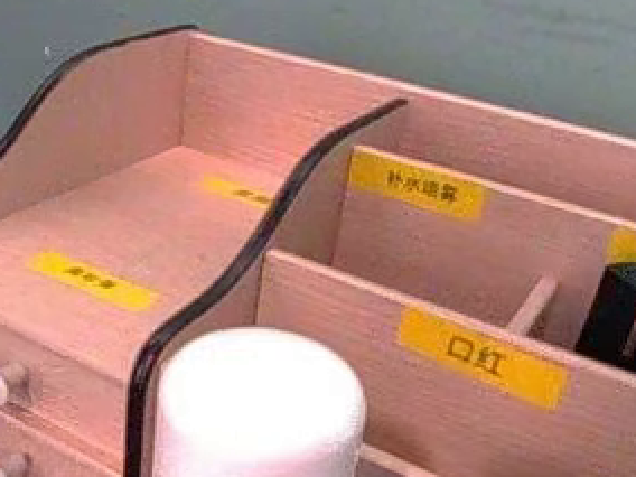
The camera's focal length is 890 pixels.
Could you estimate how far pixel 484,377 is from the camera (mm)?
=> 261 mm
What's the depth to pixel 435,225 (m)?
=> 0.320 m
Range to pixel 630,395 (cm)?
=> 24.3 cm
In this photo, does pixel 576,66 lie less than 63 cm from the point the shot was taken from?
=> yes
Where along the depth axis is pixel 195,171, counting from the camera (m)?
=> 0.398 m
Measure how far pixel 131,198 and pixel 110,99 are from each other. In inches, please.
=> 1.7 in
